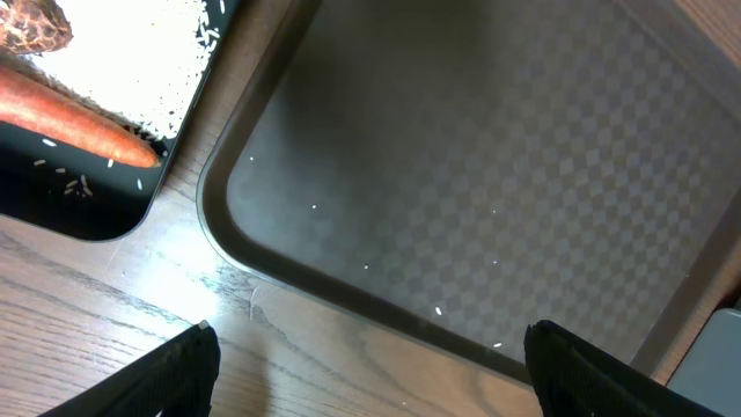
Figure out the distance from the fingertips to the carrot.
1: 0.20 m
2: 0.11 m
1
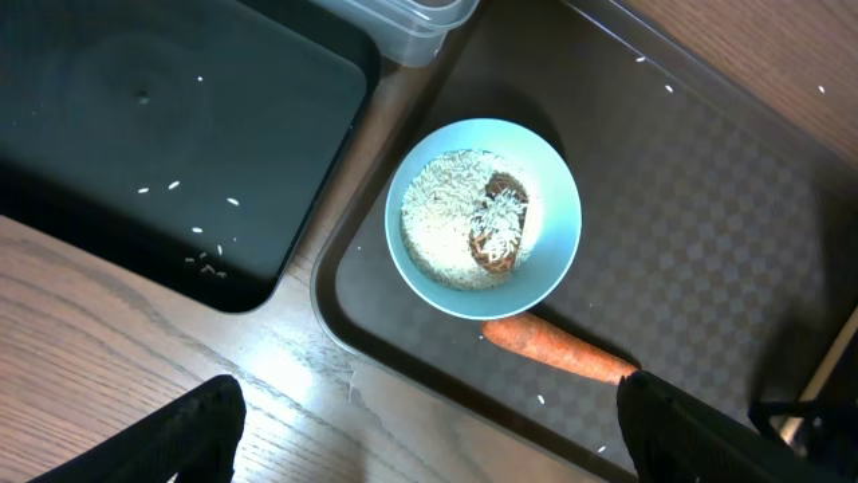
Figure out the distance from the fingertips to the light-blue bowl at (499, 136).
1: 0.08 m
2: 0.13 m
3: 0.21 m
3
